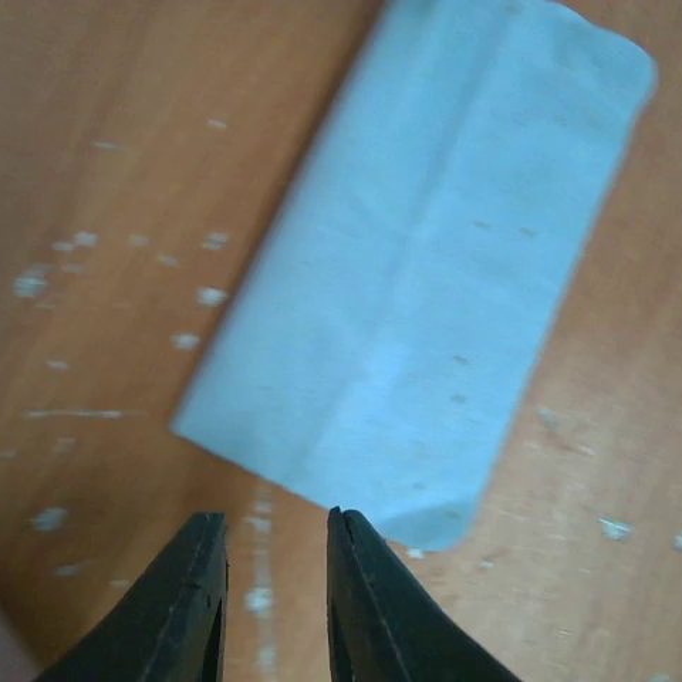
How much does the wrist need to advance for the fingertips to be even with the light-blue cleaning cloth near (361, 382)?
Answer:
The remaining forward travel before the fingers are even with the light-blue cleaning cloth near (361, 382) is 45 millimetres.
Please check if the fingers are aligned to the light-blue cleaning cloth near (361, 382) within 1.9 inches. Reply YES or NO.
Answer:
YES.
